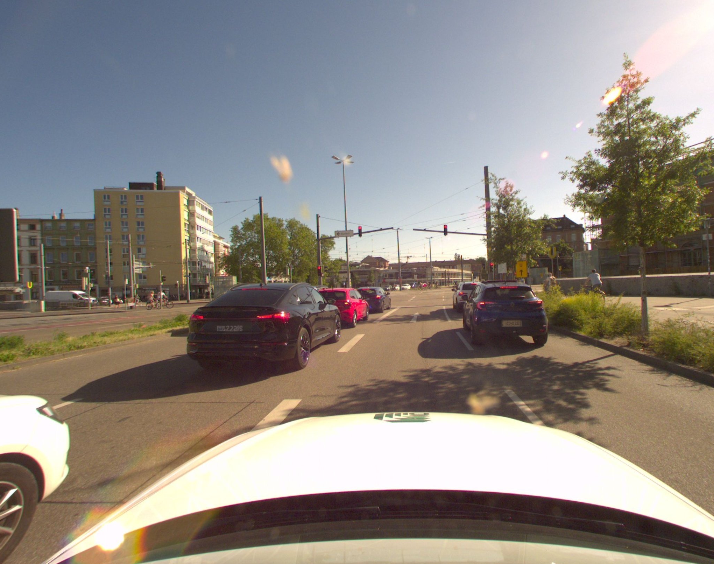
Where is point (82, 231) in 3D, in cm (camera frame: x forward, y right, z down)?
(7475, -5379, -992)

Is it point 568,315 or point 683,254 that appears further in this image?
point 683,254

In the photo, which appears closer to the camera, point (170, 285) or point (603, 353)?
point (603, 353)

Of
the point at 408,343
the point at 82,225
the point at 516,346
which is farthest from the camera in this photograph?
the point at 82,225

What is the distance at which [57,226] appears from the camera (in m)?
74.9

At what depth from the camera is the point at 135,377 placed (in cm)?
628

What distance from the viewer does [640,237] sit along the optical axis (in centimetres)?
705

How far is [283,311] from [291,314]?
34cm

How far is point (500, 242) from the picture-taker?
17.7m

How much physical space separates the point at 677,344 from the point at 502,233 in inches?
496

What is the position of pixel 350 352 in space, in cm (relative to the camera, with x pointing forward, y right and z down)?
(767, -10, 157)

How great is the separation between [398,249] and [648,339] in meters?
69.2

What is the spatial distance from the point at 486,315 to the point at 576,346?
217 cm

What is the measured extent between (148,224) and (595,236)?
8403 cm

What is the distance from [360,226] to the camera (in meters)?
27.4

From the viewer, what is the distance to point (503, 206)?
60.6ft

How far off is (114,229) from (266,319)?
84.4 m

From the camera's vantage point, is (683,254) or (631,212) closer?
(631,212)

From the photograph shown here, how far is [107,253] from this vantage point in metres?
75.3

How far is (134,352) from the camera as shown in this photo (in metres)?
8.75

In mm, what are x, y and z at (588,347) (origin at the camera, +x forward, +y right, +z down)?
(7109, 5273, 1470)

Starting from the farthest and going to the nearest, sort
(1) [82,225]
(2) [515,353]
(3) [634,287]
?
(1) [82,225] → (3) [634,287] → (2) [515,353]

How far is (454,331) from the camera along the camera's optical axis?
10.4m
